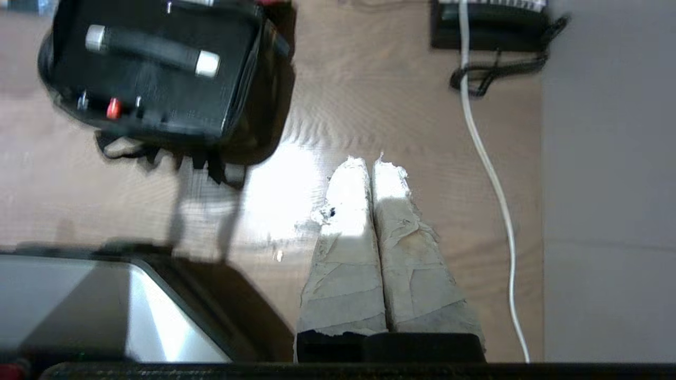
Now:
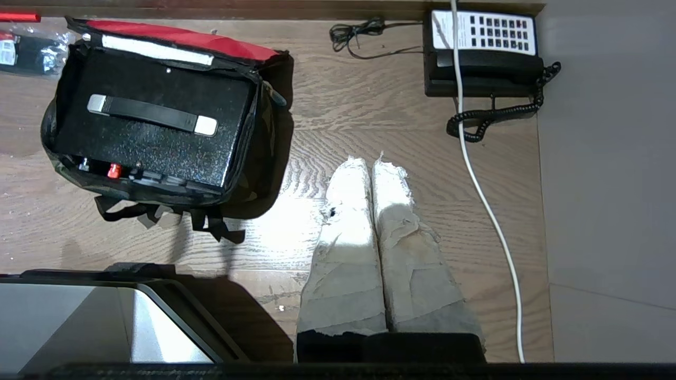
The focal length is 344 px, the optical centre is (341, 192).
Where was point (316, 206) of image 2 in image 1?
[316, 155]
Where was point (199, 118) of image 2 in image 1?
[201, 53]
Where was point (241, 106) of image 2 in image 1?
[244, 44]
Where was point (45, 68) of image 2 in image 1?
[40, 5]
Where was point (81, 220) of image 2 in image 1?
[79, 162]
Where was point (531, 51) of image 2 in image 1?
[540, 4]
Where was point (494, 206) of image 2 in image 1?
[493, 161]
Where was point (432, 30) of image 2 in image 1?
out of view
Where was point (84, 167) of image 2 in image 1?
[84, 100]
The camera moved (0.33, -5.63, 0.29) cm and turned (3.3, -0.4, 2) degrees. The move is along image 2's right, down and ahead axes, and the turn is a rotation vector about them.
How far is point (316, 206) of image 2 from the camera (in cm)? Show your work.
In image 1: (316, 155)
Lens distortion: small
With the camera's turn undone = (316, 155) rotated by (-3.3, 0.4, -2) degrees = (318, 176)
Disparity in y = 176 - 206 = -30 px
Pixels from centre = 176 - 192 = -16 px
Depth = (focal length * move down - pixels from centre * move ahead) / disparity = (344 * (-5.63) - (-16) * 0.29) / (-30) = (-1936.72 - (-4.64)) / (-30) = -1932.08 / (-30) = 64.4 cm
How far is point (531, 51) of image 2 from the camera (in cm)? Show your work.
In image 1: (540, 4)
Lens distortion: small
With the camera's turn undone = (540, 4) rotated by (-3.3, 0.4, -2) degrees = (531, 22)
Disparity in y = 22 - 51 = -29 px
Pixels from centre = 22 - 192 = -170 px
Depth = (focal length * move down - pixels from centre * move ahead) / disparity = (344 * (-5.63) - (-170) * 0.29) / (-29) = (-1936.72 - (-49.3)) / (-29) = -1887.42 / (-29) = 65.1 cm
